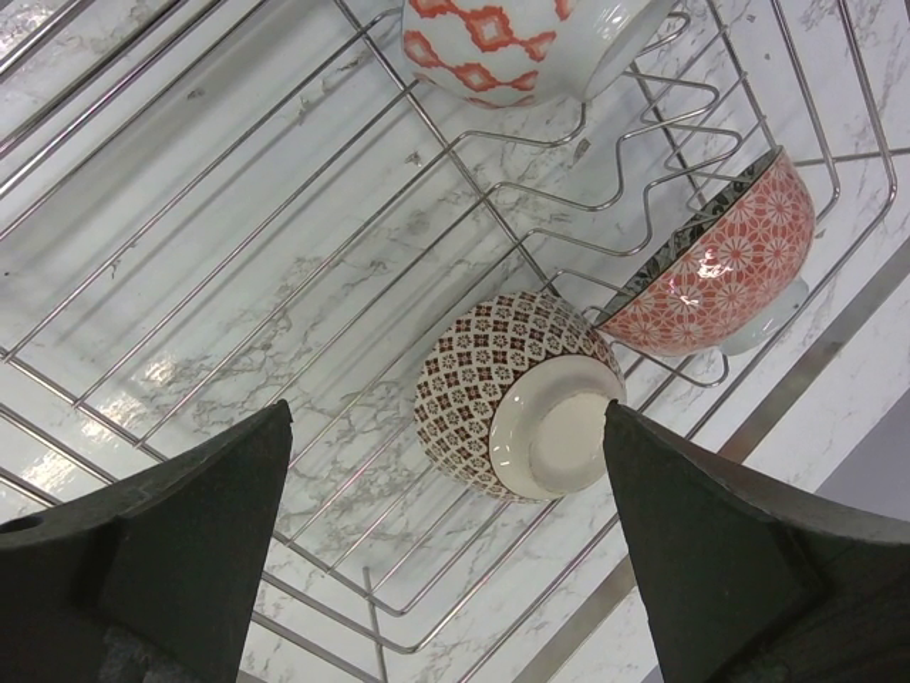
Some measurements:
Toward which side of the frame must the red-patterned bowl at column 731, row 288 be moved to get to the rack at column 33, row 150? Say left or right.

left

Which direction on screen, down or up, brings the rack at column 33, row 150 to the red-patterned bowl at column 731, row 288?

down

